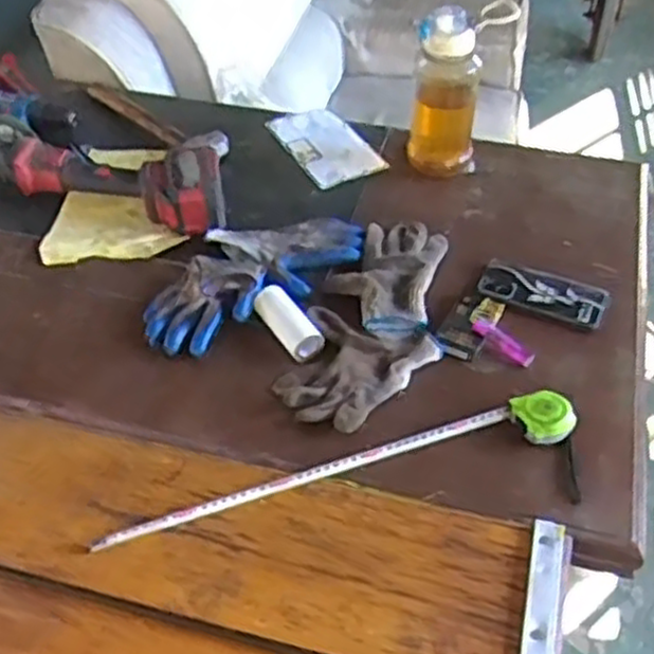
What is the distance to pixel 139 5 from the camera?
4.888 ft

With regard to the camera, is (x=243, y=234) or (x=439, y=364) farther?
(x=243, y=234)

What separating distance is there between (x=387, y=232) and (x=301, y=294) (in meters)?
0.162

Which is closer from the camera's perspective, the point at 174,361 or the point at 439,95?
the point at 174,361

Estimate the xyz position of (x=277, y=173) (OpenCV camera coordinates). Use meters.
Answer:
(-0.076, -0.238, 1.257)

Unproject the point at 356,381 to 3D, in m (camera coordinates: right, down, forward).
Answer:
(0.033, 0.061, 0.913)

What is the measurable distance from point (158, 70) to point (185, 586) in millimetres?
1043

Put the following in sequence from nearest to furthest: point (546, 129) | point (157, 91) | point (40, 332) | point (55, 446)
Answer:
point (55, 446)
point (40, 332)
point (157, 91)
point (546, 129)

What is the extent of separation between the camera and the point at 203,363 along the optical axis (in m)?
0.958

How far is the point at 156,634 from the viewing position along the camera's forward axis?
2.428 ft

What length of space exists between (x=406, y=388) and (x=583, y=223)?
395 mm

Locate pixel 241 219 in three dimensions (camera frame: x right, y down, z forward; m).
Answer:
(-0.120, -0.152, 1.154)

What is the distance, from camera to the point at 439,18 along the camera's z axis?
105.2 centimetres

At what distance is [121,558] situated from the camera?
795 mm

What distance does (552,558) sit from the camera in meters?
0.763

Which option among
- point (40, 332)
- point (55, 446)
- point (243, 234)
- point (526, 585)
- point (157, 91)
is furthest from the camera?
point (157, 91)

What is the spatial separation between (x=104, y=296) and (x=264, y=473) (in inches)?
13.43

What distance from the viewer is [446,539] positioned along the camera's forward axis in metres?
0.796

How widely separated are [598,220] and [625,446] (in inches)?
15.15

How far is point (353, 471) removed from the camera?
84.5 centimetres

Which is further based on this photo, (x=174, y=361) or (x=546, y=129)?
(x=546, y=129)

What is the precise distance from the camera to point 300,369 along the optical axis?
933 millimetres

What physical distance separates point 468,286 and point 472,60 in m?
0.307
